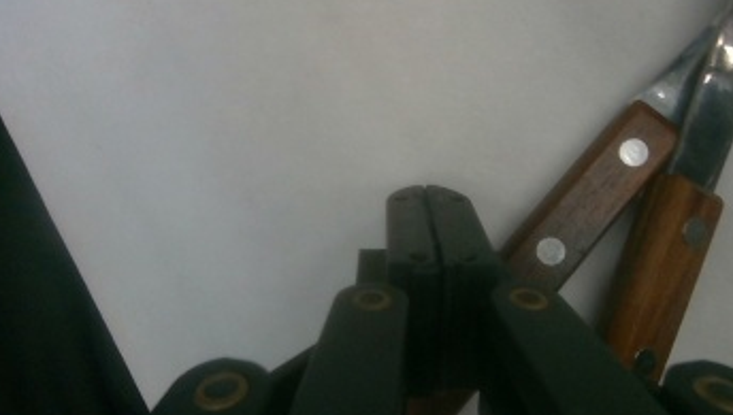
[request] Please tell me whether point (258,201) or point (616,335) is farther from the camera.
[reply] point (258,201)
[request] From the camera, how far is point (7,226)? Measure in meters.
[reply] 0.135 m
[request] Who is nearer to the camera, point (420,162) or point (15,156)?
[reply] point (420,162)
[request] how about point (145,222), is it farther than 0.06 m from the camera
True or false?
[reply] true
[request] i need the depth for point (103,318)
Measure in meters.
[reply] 0.125 m
